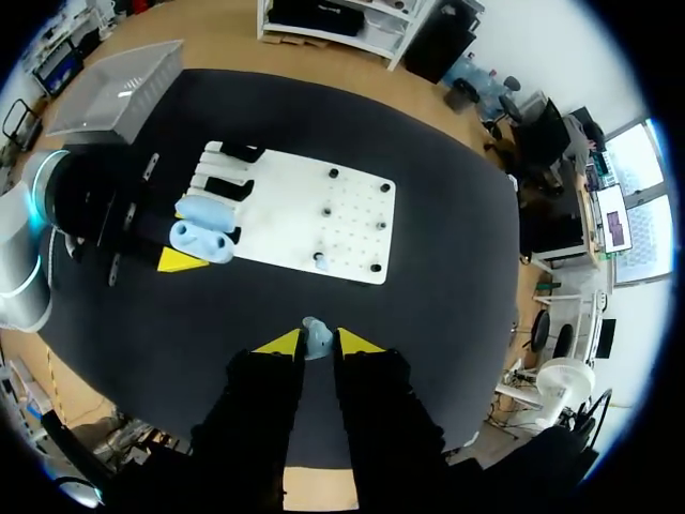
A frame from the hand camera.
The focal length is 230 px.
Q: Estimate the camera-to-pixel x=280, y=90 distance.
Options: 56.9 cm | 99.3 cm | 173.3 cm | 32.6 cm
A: 32.6 cm
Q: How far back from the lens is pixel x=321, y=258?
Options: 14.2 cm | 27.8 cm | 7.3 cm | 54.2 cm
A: 27.8 cm
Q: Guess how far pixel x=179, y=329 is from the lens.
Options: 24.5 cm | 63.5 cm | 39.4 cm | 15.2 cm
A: 24.5 cm
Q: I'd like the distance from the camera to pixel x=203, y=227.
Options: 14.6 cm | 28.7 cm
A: 14.6 cm
